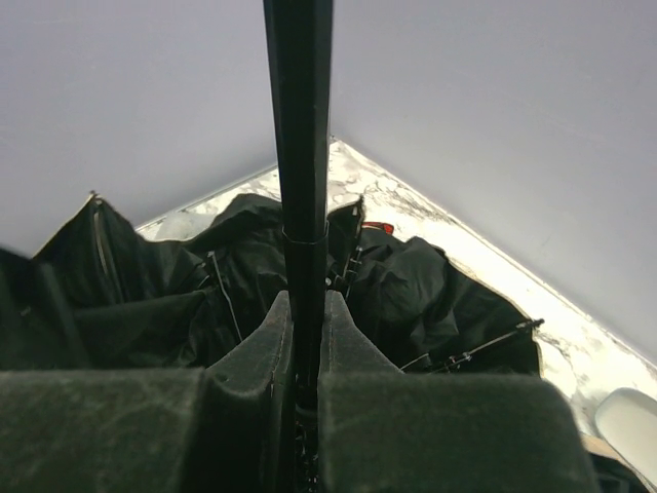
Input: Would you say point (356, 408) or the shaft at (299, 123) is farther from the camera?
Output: shaft at (299, 123)
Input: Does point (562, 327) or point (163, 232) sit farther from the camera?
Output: point (163, 232)
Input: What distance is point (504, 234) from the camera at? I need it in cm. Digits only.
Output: 65.7
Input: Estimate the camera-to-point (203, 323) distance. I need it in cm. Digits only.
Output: 27.4
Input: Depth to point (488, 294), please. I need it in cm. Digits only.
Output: 26.9
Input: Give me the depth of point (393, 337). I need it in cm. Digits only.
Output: 25.2
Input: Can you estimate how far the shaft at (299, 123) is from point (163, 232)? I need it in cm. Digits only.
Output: 68.1
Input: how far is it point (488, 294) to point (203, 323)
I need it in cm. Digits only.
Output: 19.3
